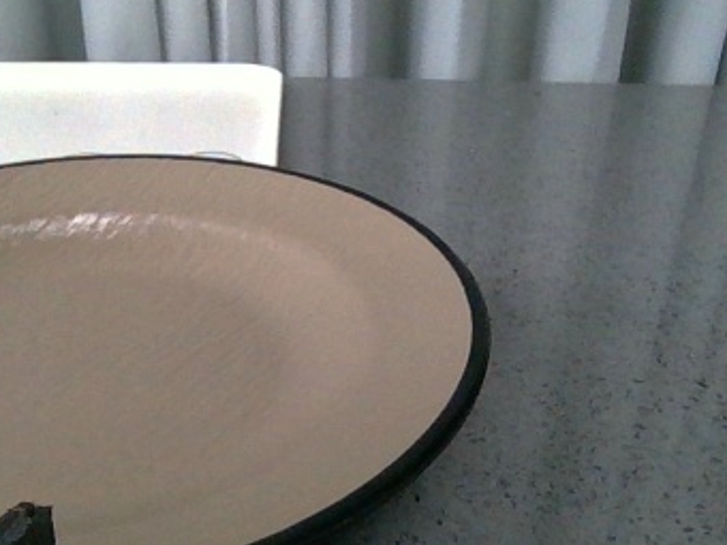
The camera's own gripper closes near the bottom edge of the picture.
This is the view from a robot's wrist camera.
> Where does the plate near (195, 355) sit, left or right, with respect to the gripper?
left
> How much does the wrist need to advance for the fingertips to be even with the plate near (195, 355)? I need it in cm.
14.9 cm
